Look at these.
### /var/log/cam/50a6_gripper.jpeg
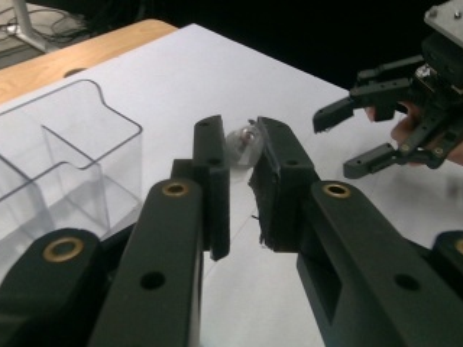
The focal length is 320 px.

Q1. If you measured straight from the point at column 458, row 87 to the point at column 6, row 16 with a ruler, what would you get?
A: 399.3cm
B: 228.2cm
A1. B

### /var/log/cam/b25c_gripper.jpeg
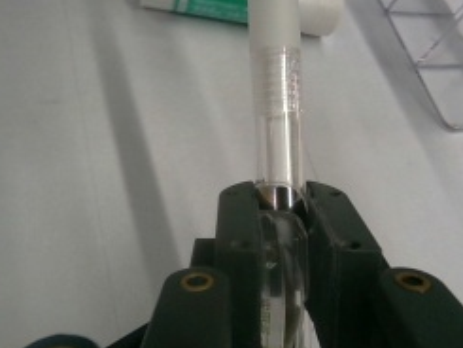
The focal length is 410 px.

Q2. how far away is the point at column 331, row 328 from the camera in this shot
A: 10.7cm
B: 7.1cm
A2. B

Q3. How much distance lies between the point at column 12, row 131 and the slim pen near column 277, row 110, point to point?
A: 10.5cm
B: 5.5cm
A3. A

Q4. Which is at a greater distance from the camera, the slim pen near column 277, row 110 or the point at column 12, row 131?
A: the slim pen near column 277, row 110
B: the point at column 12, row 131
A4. B

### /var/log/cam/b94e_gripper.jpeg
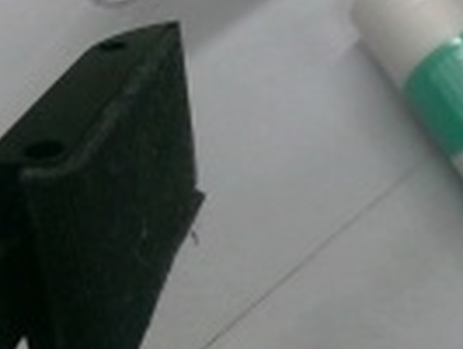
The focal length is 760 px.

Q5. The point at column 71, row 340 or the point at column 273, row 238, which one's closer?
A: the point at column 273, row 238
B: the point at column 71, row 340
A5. B

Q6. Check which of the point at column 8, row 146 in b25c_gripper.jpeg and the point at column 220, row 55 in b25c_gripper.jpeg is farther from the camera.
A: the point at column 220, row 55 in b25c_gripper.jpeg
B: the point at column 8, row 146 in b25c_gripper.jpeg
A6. A

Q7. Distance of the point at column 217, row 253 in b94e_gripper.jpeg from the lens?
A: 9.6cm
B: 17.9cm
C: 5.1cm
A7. B

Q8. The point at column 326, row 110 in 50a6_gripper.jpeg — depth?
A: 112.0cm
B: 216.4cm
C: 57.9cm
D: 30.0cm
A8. D

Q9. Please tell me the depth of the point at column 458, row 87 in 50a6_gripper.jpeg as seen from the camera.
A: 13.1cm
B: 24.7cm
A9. B

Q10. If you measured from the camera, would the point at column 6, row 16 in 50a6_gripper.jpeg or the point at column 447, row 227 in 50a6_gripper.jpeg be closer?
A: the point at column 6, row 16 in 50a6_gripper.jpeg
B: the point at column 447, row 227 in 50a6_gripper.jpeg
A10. B

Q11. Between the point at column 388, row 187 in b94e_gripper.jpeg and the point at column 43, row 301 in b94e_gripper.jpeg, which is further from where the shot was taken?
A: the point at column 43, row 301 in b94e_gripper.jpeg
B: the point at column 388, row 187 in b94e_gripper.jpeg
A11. B

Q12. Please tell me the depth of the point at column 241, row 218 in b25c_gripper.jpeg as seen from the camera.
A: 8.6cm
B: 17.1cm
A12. A

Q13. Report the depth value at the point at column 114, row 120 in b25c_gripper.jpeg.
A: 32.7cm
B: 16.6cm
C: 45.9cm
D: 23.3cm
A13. B

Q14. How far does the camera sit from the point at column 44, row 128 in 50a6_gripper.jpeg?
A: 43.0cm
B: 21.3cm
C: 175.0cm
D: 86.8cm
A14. B

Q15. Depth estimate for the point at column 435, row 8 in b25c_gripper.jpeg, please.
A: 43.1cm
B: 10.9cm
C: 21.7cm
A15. C

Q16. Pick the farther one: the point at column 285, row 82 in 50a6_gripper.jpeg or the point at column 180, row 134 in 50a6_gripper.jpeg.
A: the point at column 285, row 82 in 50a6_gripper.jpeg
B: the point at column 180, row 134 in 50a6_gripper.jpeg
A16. A

